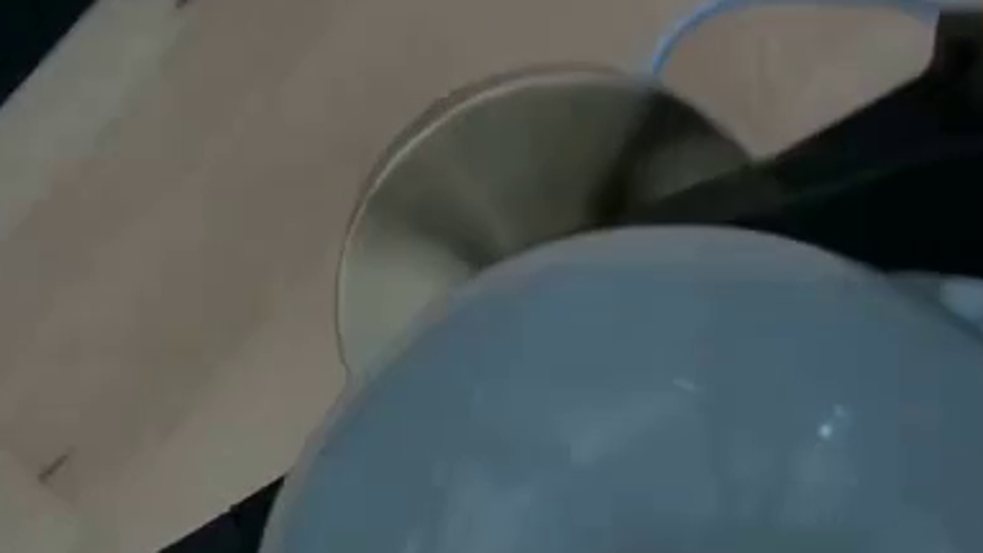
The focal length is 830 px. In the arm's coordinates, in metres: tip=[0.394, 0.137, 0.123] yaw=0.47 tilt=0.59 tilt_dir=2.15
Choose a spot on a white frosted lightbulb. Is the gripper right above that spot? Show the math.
White frosted lightbulb: pixel (710, 500)
Spot straight below the gripper: (616, 436)
Error right in the picture ≈ 0.005 m
Error up in the picture ≈ -0.007 m
Picture right, in the arm's axes = (cos(yaw), sin(yaw)) = (cos(0.47), sin(0.47)) = (0.892, 0.453)
Picture up, in the arm's axes = (-sin(yaw), cos(yaw)) = (-0.453, 0.892)
Move = error right × picture right + error up × picture up = 0.005 × (0.892, 0.453) + (-0.007) × (-0.453, 0.892) = (0.008, -0.004) m
New position = tip + move = (0.394, 0.137) + (0.008, -0.004) = (0.402, 0.133) m
Length of the move = √(0.008² + (-0.004)²) = 0.009 m
Lined up (within 0.02 m)? 0.009 < 0.02, so yes
